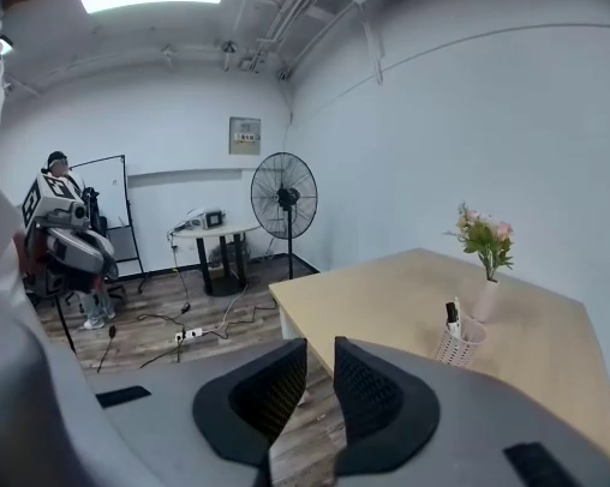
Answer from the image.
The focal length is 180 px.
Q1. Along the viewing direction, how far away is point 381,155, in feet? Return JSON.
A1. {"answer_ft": 4.1}

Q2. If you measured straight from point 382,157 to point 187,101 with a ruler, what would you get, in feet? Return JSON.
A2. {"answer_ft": 8.3}

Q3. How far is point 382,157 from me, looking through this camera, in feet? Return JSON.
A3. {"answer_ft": 4.1}

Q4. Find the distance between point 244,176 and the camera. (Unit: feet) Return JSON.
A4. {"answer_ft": 8.1}

